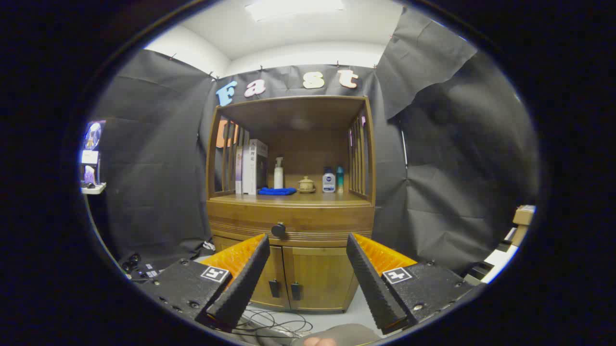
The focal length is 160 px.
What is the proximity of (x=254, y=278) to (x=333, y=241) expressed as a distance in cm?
37.2

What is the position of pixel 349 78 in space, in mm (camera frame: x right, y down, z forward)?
(337, -1016, 1123)

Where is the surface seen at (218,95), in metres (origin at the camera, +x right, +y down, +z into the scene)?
(-0.984, -0.950, 1.178)

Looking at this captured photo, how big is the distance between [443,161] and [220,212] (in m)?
1.055

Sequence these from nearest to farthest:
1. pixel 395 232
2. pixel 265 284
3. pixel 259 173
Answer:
pixel 265 284
pixel 259 173
pixel 395 232

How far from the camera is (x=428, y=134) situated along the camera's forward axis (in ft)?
2.323

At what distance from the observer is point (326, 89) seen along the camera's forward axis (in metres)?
1.155

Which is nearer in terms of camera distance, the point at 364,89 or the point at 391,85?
the point at 391,85

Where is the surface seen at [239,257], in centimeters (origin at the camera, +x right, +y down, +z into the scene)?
(-5.4, 7.1, 9.1)

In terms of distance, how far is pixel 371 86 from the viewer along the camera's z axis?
1.076 meters

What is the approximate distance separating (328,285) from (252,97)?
160.7 centimetres

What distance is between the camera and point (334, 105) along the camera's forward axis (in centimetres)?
49.9

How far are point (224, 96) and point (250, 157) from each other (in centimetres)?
117.2

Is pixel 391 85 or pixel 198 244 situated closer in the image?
pixel 391 85

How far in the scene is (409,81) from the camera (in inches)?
23.98

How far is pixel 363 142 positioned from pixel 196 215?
145.9cm

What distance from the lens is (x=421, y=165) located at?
78.7cm

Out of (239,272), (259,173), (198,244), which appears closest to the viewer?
(239,272)

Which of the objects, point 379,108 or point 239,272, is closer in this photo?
point 239,272

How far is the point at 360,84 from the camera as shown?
1111 millimetres

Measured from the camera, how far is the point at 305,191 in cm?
69.8

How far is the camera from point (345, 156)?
77.0 centimetres

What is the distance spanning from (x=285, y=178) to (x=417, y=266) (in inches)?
29.58
